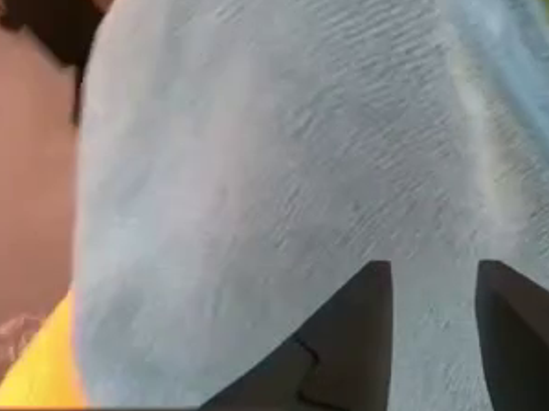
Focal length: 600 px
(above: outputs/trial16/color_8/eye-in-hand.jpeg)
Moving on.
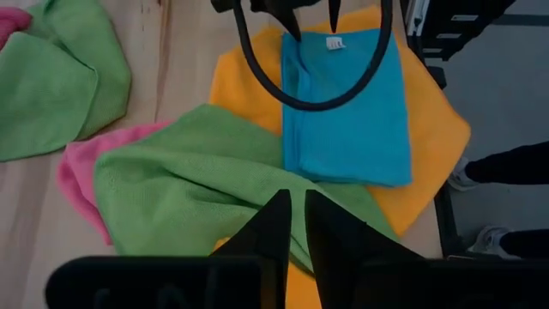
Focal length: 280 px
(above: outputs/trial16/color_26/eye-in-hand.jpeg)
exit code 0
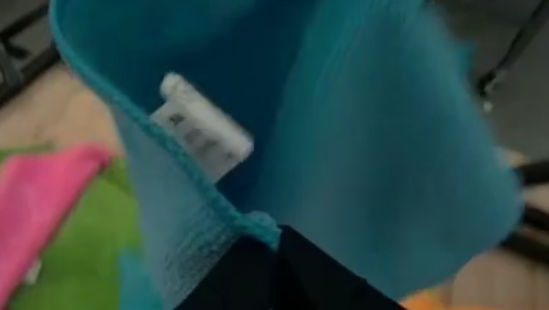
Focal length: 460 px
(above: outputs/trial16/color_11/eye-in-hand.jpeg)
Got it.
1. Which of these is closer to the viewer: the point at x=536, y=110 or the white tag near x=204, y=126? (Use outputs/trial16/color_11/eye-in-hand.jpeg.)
white tag near x=204, y=126
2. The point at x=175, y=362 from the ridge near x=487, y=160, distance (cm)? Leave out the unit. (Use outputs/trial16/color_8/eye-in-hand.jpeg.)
9
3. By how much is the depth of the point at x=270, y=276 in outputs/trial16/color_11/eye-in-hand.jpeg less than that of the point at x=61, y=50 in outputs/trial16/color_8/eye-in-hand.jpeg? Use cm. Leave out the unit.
13
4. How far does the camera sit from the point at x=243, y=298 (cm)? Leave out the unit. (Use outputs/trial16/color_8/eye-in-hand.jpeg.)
15
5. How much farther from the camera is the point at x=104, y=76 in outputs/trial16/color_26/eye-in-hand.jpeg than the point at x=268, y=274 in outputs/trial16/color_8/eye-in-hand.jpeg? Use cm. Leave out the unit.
17
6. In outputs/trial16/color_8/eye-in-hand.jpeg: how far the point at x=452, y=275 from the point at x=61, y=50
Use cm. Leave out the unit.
15
